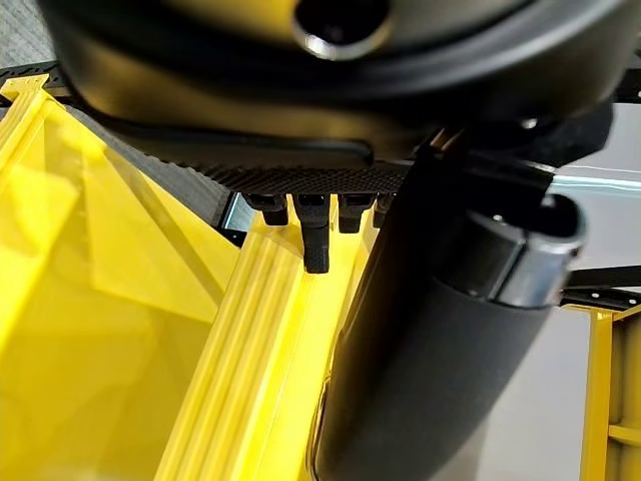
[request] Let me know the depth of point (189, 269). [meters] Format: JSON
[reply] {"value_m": 0.567}
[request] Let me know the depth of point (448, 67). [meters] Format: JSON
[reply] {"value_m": 0.043}
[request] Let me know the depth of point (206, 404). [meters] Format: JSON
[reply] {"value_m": 0.197}
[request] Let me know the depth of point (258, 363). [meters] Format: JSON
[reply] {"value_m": 0.191}
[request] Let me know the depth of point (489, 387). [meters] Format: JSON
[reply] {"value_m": 0.065}
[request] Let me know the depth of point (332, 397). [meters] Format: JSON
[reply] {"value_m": 0.089}
